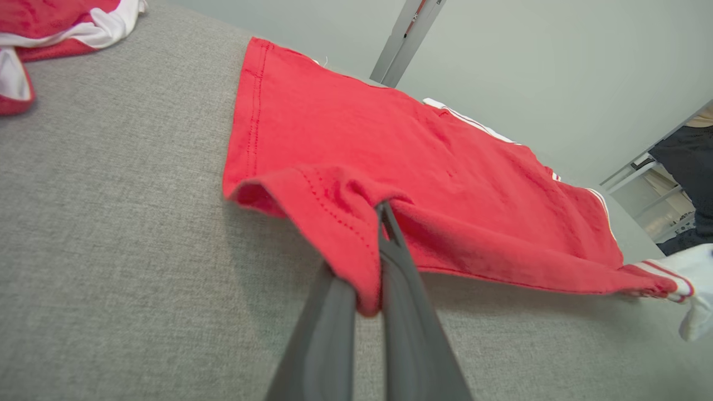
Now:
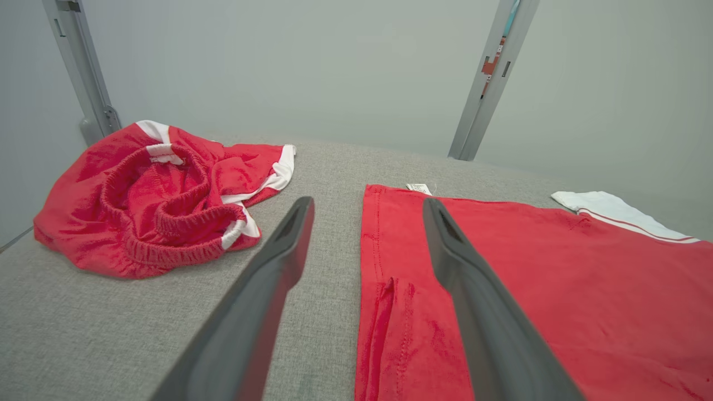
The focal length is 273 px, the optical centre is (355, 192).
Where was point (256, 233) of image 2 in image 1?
[22, 94]
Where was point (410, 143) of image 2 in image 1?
[327, 60]
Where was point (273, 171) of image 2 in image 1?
[88, 19]
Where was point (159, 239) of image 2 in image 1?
out of view
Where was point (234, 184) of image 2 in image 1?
[5, 17]
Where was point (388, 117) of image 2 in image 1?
[304, 20]
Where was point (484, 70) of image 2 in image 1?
out of view
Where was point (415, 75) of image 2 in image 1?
out of view
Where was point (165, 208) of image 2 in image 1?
out of view
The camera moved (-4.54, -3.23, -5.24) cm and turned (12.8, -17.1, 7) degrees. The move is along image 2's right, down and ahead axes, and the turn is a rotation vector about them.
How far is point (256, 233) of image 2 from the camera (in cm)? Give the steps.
Match in image 1: (22, 94)
Lens distortion: too large to triangulate
Depth ≈ 23.2 cm
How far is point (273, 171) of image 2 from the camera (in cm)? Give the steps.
Match in image 1: (88, 19)
Lens distortion: too large to triangulate
Depth ≈ 30.9 cm
